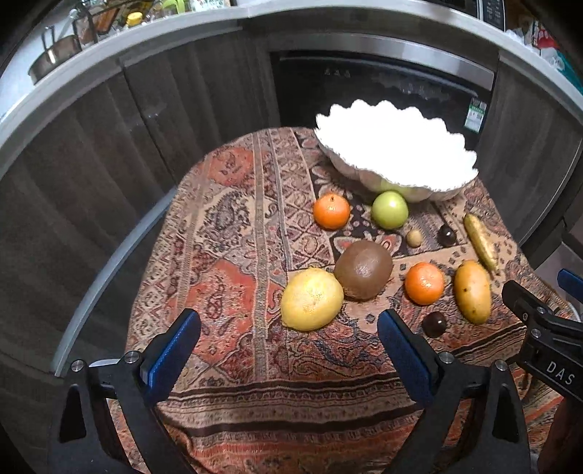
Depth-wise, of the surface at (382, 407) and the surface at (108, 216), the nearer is the surface at (382, 407).
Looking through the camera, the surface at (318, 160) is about 14.9 inches away.
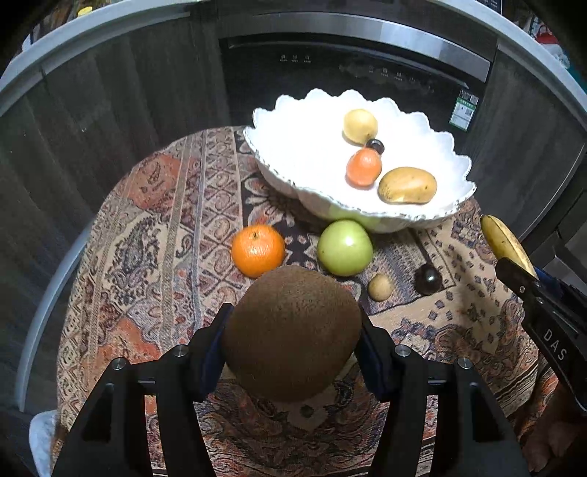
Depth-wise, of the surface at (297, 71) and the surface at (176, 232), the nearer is the surface at (176, 232).
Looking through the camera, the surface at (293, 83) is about 16.0 inches away.
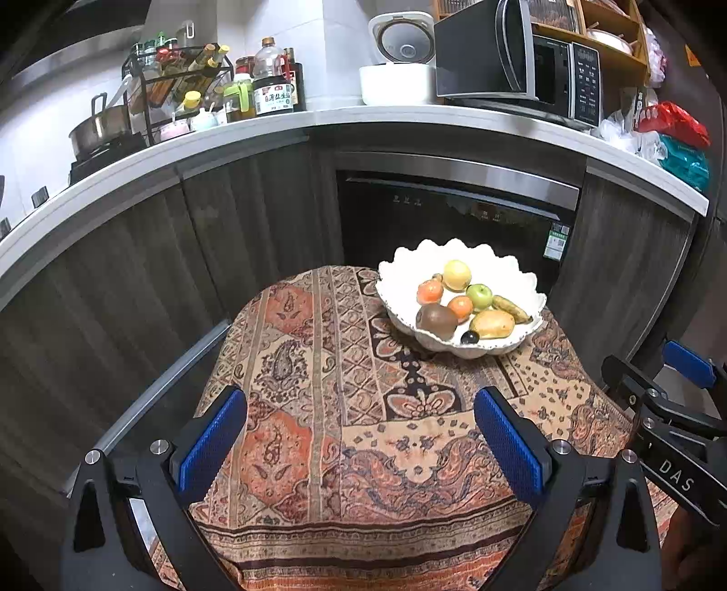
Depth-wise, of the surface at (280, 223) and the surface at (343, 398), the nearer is the surface at (343, 398).
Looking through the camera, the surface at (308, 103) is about 28.4 inches away.
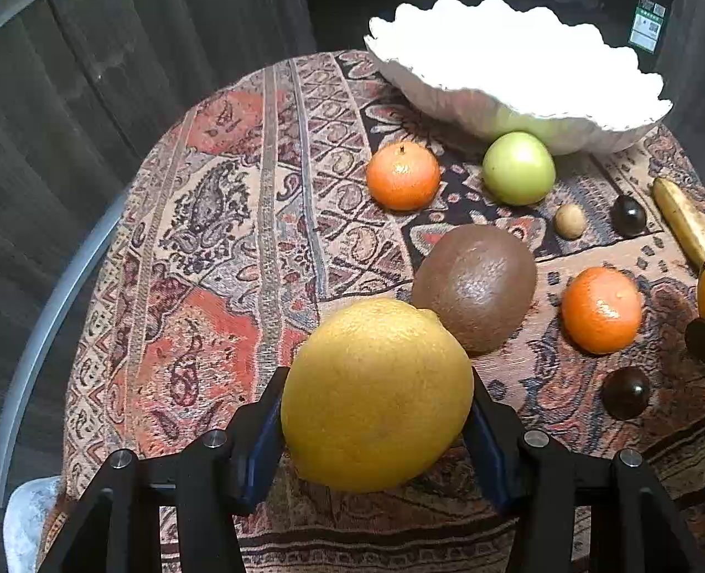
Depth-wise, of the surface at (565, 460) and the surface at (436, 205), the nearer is the surface at (565, 460).
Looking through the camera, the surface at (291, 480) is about 5.7 inches away.
